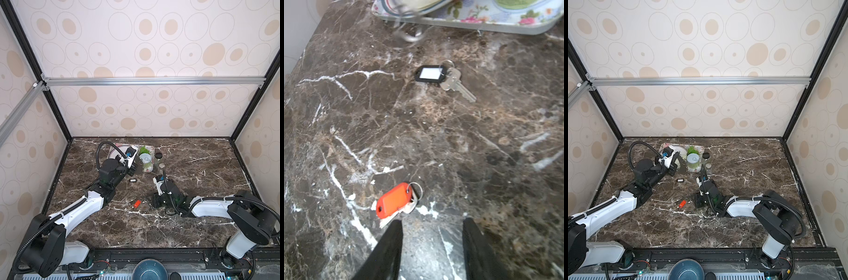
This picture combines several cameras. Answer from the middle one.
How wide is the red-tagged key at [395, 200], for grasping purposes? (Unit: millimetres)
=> 26 millimetres
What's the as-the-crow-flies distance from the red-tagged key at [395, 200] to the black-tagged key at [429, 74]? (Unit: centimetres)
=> 14.3 centimetres
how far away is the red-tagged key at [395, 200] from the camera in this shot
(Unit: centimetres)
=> 15.9 centimetres
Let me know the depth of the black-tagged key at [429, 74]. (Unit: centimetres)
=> 19.5 centimetres
